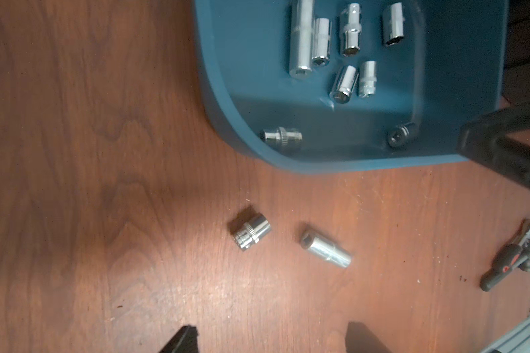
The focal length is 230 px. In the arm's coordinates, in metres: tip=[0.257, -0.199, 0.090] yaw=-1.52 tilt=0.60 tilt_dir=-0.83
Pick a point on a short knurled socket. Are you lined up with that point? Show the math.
Short knurled socket: pixel (249, 230)
Where the gripper would land if lowered straight down: (224, 264)
Error right in the picture: about 0.014 m
Error up in the picture: about 0.025 m
Picture right, in the arm's axes = (cos(yaw), sin(yaw)) = (cos(-1.52), sin(-1.52)) = (0.051, -0.999)
Picture up, in the arm's axes = (-sin(yaw), cos(yaw)) = (0.999, 0.051)
Move = error right * picture right + error up * picture up = 0.014 * (0.051, -0.999) + 0.025 * (0.999, 0.051) = (0.026, -0.013) m
Target = tip + move = (0.257, -0.199) + (0.026, -0.013) = (0.283, -0.212) m
Length of the move = sqrt(0.026^2 + (-0.013)^2) = 0.029 m
Lined up (within 0.02 m)? 0.029 >= 0.02, so no
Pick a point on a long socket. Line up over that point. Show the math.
Long socket: pixel (326, 248)
Where the gripper would land if lowered straight down: (224, 264)
Error right in the picture: about 0.080 m
Error up in the picture: about 0.004 m
Picture right, in the arm's axes = (cos(yaw), sin(yaw)) = (cos(-1.52), sin(-1.52)) = (0.051, -0.999)
Picture up, in the arm's axes = (-sin(yaw), cos(yaw)) = (0.999, 0.051)
Move = error right * picture right + error up * picture up = 0.080 * (0.051, -0.999) + 0.004 * (0.999, 0.051) = (0.008, -0.080) m
Target = tip + move = (0.257, -0.199) + (0.008, -0.080) = (0.265, -0.279) m
Length of the move = sqrt(0.008^2 + (-0.080)^2) = 0.080 m
Already lined up (within 0.02 m)? 0.080 >= 0.02, so no
